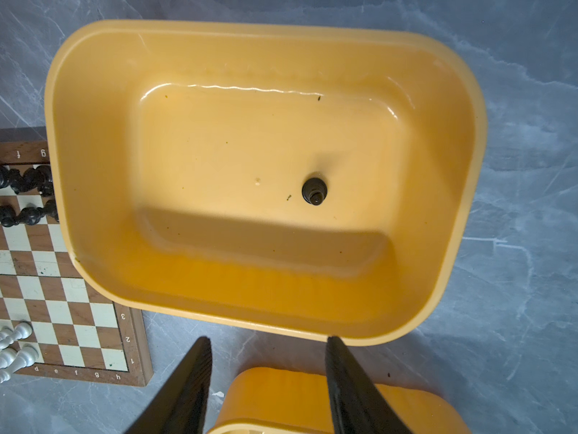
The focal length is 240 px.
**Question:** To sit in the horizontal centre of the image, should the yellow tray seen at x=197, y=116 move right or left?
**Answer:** right

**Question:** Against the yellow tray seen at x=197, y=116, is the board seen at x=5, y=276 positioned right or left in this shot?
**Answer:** left

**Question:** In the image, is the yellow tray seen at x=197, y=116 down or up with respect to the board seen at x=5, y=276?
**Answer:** up

